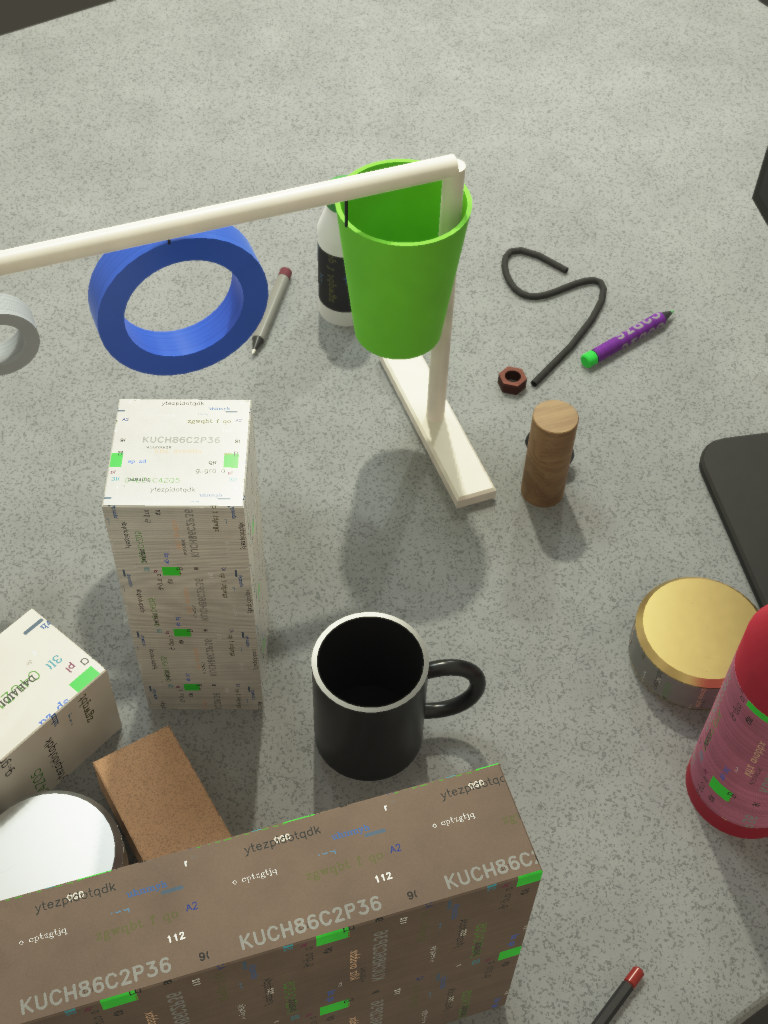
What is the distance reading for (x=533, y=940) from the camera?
744 millimetres

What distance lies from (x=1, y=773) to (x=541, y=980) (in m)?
0.32

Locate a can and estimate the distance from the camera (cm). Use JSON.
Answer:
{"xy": [688, 638], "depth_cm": 83.2}

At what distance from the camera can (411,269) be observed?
0.81 m

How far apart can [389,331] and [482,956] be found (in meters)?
0.41

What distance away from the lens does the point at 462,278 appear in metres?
1.09

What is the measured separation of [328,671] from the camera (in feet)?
2.63

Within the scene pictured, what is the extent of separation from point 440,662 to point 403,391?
0.29 metres

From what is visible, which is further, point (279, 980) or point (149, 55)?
point (149, 55)

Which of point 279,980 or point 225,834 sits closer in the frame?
point 279,980

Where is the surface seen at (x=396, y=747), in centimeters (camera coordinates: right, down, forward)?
(0.7, 14.0, 77.9)

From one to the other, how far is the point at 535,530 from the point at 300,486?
17.2 centimetres

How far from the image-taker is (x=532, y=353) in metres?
1.04

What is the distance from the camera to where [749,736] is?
70.9 cm

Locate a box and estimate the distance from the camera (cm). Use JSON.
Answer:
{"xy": [190, 550], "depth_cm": 70.1}

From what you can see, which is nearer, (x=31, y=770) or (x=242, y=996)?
(x=242, y=996)

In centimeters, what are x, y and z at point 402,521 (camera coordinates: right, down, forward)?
(1.3, 0.7, 93.0)

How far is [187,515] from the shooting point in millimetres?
677

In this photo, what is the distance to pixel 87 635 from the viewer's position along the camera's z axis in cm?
86.5
